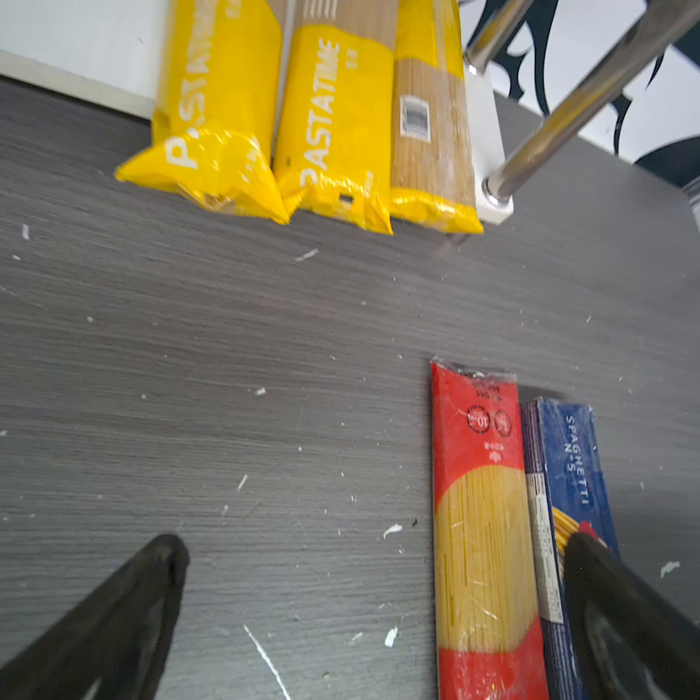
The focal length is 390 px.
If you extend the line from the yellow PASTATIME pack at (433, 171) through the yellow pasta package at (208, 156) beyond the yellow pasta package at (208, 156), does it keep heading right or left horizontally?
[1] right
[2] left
2
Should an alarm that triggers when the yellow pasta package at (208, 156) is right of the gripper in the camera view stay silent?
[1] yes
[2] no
1
